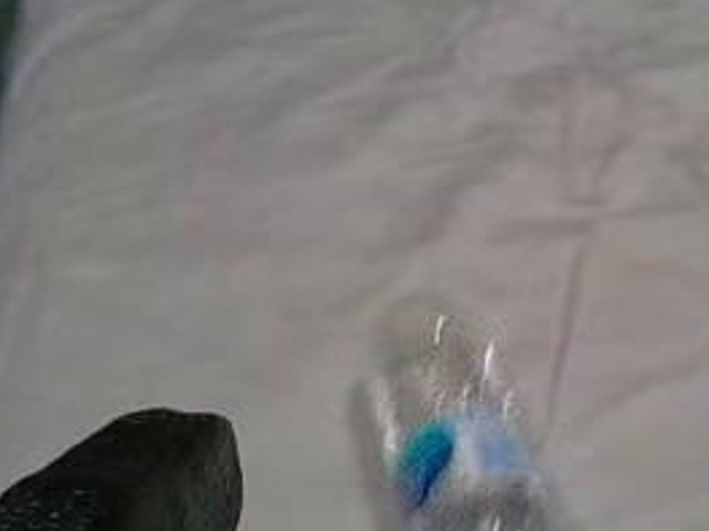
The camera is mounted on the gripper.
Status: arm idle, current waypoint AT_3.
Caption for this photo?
Clear plastic bottle on wrinkled pale fabric

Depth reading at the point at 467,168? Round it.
62 cm

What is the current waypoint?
AT_3

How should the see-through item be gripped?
Grip it gently around the sides so the thin plastic doesn't crush.

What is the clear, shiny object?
A plastic bottle

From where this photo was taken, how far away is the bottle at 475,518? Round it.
38 cm

